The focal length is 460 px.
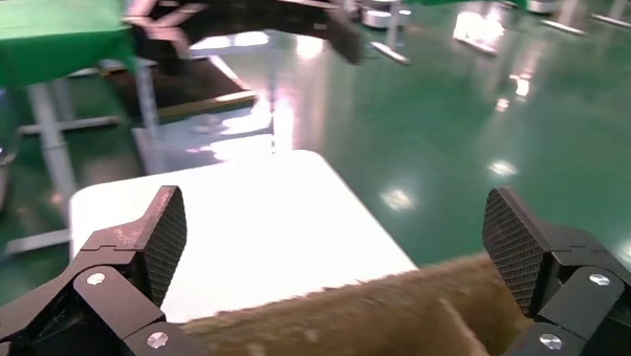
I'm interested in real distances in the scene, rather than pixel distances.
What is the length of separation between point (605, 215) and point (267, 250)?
1.819 m

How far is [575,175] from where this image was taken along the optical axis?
91.04 inches

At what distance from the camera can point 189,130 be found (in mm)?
1730

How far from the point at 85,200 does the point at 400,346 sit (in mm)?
752

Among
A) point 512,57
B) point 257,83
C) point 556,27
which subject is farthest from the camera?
point 556,27

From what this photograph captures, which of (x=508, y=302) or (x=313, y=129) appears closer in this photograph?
(x=508, y=302)

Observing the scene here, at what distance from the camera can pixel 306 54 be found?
11.577ft

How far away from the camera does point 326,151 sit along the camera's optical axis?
2.378m

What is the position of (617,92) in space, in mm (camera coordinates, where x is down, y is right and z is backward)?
(-598, 2111, -3216)

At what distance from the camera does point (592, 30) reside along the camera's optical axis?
4.477 m

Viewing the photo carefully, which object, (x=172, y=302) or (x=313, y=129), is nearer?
(x=172, y=302)

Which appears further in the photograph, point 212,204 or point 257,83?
point 257,83

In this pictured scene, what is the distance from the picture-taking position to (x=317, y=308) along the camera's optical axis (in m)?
0.423

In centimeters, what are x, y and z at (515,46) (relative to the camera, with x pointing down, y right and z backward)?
(-114.2, 172.8, -397.4)

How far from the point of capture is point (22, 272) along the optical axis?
1.535m

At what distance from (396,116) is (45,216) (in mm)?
1912

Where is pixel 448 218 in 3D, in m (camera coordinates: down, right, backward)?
(0.174, 0.571, -1.994)

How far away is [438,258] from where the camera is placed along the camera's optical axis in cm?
179.0

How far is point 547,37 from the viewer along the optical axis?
13.924 feet

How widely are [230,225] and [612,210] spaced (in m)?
1.908

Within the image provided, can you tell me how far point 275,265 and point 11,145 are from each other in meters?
1.939

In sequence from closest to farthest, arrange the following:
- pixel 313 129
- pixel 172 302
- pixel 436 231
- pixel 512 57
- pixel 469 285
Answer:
pixel 469 285 → pixel 172 302 → pixel 436 231 → pixel 313 129 → pixel 512 57

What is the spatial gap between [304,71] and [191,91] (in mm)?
1478
